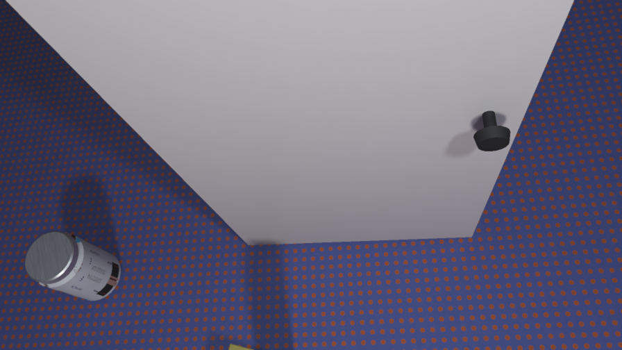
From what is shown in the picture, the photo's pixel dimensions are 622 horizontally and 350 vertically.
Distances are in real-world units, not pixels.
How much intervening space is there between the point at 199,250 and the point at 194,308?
88 mm

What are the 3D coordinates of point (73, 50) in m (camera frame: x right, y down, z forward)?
(-0.160, -0.084, 0.332)

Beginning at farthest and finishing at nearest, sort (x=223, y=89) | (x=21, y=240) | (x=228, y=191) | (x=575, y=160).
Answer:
(x=21, y=240), (x=575, y=160), (x=228, y=191), (x=223, y=89)

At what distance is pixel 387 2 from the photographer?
0.945 ft

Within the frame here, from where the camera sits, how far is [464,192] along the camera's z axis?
551 millimetres

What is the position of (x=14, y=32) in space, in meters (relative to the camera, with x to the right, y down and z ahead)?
(-0.625, -0.300, 1.037)

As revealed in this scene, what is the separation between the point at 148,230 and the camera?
792mm

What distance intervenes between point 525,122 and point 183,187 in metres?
0.553

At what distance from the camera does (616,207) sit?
686mm

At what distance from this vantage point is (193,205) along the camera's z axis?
79.7 centimetres

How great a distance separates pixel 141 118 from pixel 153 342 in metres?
0.430

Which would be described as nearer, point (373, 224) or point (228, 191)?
point (228, 191)

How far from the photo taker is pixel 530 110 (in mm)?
768

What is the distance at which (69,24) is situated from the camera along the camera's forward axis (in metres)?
0.309

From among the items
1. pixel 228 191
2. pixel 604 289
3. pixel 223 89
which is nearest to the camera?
pixel 223 89

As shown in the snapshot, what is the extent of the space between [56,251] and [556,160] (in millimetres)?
718

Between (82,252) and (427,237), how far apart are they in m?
0.481

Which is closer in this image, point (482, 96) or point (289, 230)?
point (482, 96)

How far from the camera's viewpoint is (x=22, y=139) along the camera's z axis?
91.3 centimetres

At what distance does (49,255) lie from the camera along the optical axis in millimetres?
661

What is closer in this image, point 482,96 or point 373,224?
point 482,96

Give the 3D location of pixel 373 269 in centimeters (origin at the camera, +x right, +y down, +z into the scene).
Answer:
(9.0, 13.5, 70.7)

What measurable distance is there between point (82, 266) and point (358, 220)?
38.1cm
